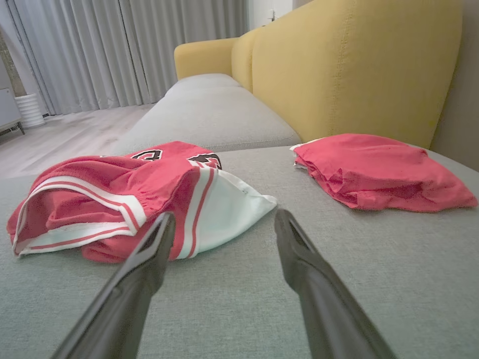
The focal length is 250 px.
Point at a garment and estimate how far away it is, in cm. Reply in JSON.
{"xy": [95, 202], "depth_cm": 24.8}
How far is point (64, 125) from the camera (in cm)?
291.7
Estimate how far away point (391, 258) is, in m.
0.22
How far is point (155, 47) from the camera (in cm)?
332.1
